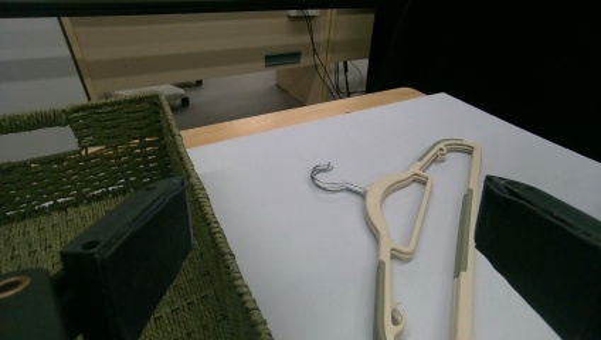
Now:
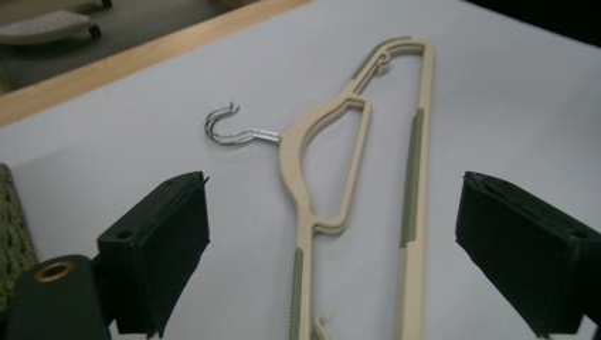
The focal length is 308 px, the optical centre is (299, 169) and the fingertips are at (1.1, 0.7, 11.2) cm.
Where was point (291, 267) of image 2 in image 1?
[374, 274]
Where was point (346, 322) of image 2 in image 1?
[414, 318]
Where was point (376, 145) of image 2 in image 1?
[435, 208]
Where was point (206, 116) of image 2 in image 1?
[312, 167]
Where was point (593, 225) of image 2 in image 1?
out of view
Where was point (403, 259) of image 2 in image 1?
[456, 284]
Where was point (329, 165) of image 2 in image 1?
[401, 214]
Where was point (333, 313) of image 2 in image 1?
[405, 310]
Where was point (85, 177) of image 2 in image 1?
[228, 193]
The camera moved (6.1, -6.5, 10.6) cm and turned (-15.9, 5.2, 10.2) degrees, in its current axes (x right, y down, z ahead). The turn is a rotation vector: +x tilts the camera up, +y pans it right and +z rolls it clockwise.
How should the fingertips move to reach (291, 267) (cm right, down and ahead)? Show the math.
In image 1: (374, 274)
Lens distortion: small
With the camera's turn undone = (374, 274) rotated by (15.9, -5.2, -10.2) degrees = (351, 173)
Disparity in y = 173 - 267 = -94 px
Pixels from centre = 173 - 169 = 4 px
Depth = (focal length × move down - pixels from centre × move ahead) / disparity = (308 × (-6.5) - 4 × 10.6) / (-94) = (-2002 - 42.4) / (-94) = -2044.4 / (-94) = 21.7 cm
Right of the camera = (x - centre x) × depth / focal length = (291 - 299) × 21.7 / 308 = -0.6 cm
Down from the camera = (y - centre y) × depth / focal length = (267 - 169) × 21.7 / 308 = 6.9 cm
Offset = (right, down, depth) - fingertips = (-0.6, 6.9, 21.7) - (1.1, 0.7, 11.2) = (-1.7, 6.2, 10.5) cm
Is that point where the fingertips would close? no
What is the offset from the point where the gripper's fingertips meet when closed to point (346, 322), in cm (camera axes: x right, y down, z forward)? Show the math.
In image 1: (414, 318)
Lens distortion: small
With the camera's turn undone = (414, 318) rotated by (15.9, -5.2, -10.2) degrees = (390, 203)
Disparity in y = 203 - 322 = -119 px
Pixels from centre = 203 - 169 = 34 px
Depth = (focal length × move down - pixels from centre × move ahead) / disparity = (308 × (-6.5) - 34 × 10.6) / (-119) = (-2002 - 360.4) / (-119) = -2362.4 / (-119) = 19.9 cm
Right of the camera = (x - centre x) × depth / focal length = (346 - 299) × 19.9 / 308 = 3.0 cm
Down from the camera = (y - centre y) × depth / focal length = (322 - 169) × 19.9 / 308 = 9.9 cm
Offset = (right, down, depth) - fingertips = (3.0, 9.9, 19.9) - (1.1, 0.7, 11.2) = (1.9, 9.2, 8.7) cm
Is that point where the fingertips would close? no
